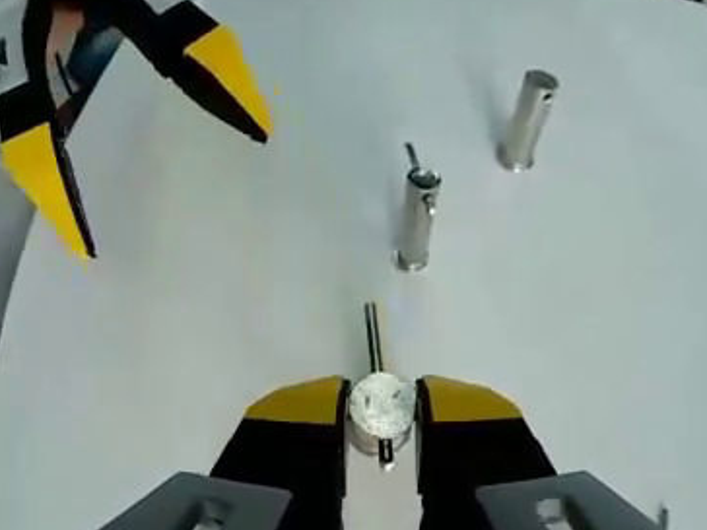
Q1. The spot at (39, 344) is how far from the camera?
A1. Approximately 18.6 cm

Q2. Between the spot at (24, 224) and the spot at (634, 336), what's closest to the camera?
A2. The spot at (634, 336)

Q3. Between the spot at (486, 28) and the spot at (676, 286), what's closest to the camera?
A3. The spot at (676, 286)

